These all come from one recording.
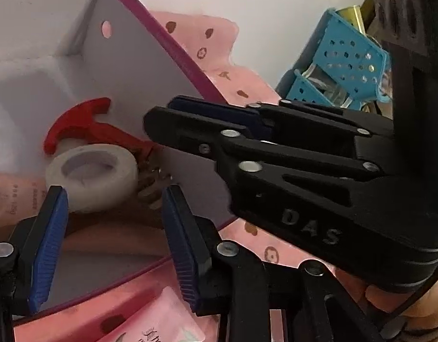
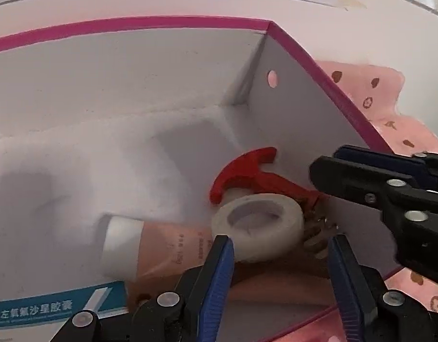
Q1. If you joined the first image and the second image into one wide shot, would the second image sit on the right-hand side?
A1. No

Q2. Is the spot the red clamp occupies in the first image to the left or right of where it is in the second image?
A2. Left

